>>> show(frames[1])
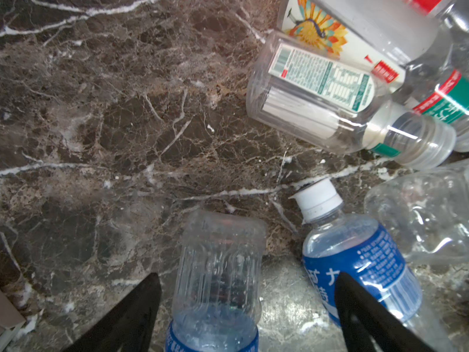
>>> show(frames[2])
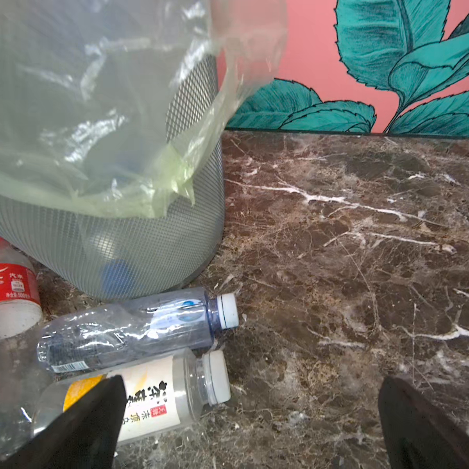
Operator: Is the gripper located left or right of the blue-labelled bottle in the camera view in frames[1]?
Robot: left
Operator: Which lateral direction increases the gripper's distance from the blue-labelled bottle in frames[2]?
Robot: right
